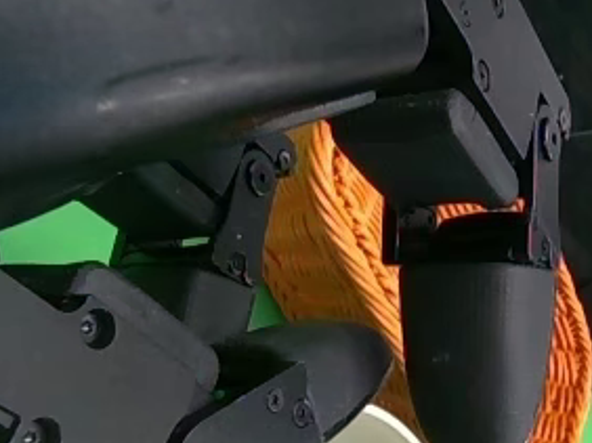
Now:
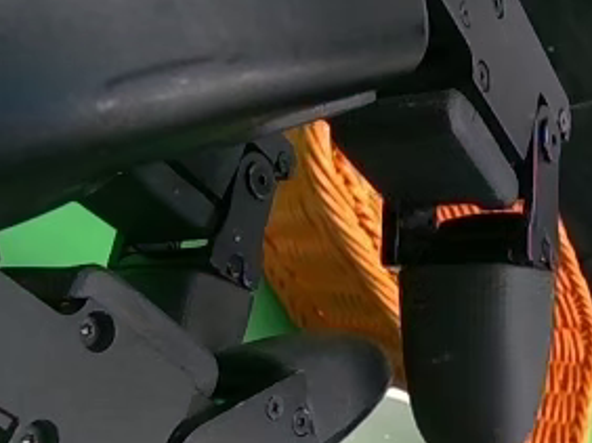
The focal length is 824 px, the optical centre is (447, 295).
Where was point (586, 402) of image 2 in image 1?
[577, 423]
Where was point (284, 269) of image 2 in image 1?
[287, 283]
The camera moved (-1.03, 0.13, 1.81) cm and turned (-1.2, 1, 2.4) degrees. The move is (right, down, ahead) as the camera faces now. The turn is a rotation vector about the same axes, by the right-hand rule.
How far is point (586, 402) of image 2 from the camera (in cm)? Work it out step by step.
Match in image 1: (577, 423)
Lens distortion: small
Corrected for the turn = (577, 423) rotated by (1.2, -1, -2.4) degrees = (567, 400)
Parallax in x = 567 − 586 = -19 px
Pixels from centre = 567 − 447 = 120 px
Depth = (focal length × move right − pixels from centre × move ahead) ÷ parallax = (824 × (-1.03) − 120 × 1.81) ÷ (-19) = (-848.72 − 217.2) ÷ (-19) = -1065.92 ÷ (-19) = 56.1 cm
